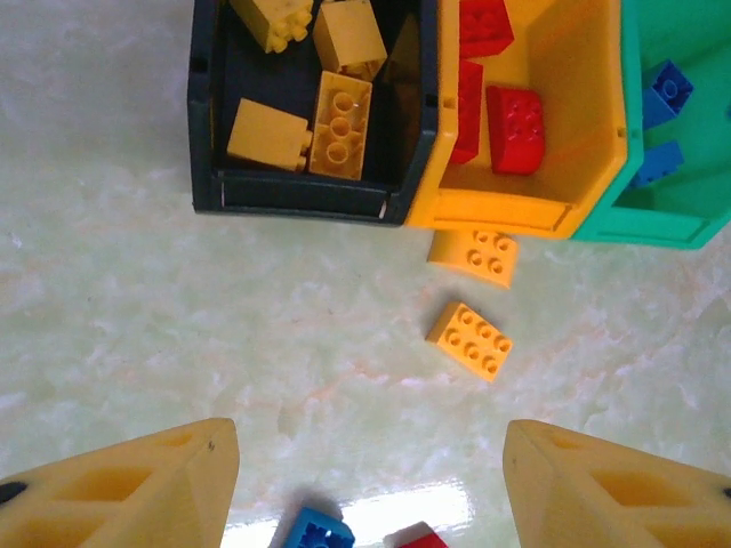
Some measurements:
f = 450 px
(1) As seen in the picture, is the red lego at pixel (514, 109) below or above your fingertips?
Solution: In the picture, the red lego at pixel (514, 109) is above the fingertips.
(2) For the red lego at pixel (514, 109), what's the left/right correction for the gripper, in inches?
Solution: The TCP must translate sideways to align with the red lego at pixel (514, 109), by 3.8 in right.
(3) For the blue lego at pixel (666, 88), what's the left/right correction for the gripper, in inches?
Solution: The TCP must translate sideways to align with the blue lego at pixel (666, 88), by 8.6 in right.
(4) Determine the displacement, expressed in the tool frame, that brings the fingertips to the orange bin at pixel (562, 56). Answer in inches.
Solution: Measured from the fingertips in the gripper frame, the orange bin at pixel (562, 56) lies 5.1 in right, 2.1 in up and 10.8 in forward.
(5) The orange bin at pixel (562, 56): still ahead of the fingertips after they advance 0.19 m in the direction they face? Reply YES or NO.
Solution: YES
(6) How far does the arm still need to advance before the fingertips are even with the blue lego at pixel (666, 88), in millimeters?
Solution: Looking down the gripper's axis, the fingertips are behind the blue lego at pixel (666, 88) by 293 mm.
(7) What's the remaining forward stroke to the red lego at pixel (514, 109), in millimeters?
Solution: The gripper's remaining advance to be level with the red lego at pixel (514, 109) is 259 mm.
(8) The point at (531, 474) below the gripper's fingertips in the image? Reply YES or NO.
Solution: YES.
